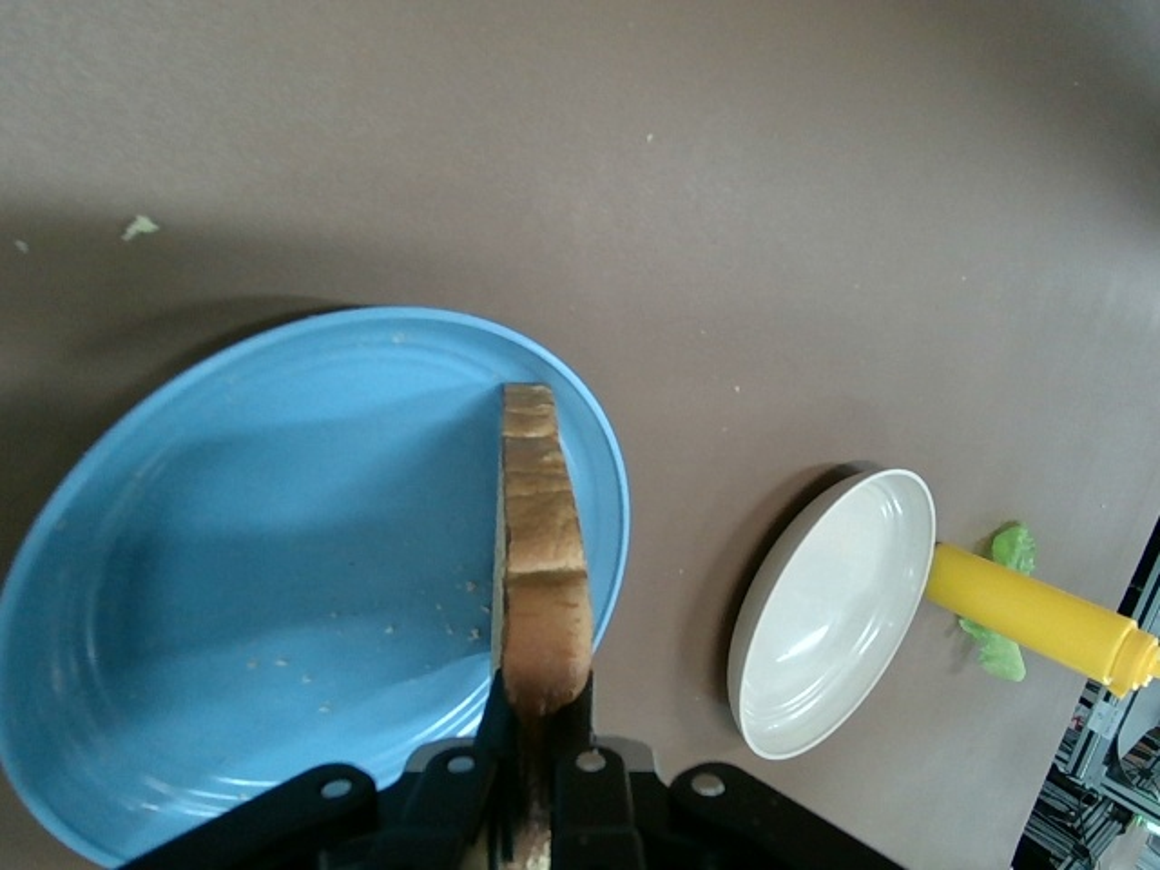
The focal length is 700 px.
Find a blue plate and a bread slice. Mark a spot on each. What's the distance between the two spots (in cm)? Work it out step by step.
Blue plate: at (247, 593), depth ≈ 21.4 cm
Bread slice: at (541, 633), depth ≈ 13.5 cm
Offset in the image plane ≈ 9.5 cm
Depth offset = 21.4 − 13.5 = 7.9 cm
Distance = √(offset in the image plane² + depth offset²) = √(9.5² + 7.9²) = 12.4 cm
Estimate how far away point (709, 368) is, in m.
0.325
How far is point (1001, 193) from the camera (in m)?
0.441
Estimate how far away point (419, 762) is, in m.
0.126
